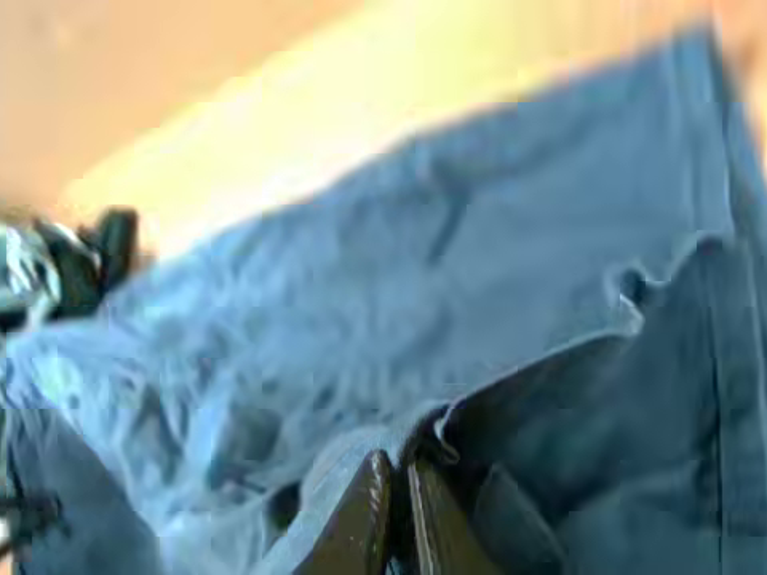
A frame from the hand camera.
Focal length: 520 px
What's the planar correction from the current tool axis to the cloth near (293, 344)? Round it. Left: 6 cm and down: 7 cm.
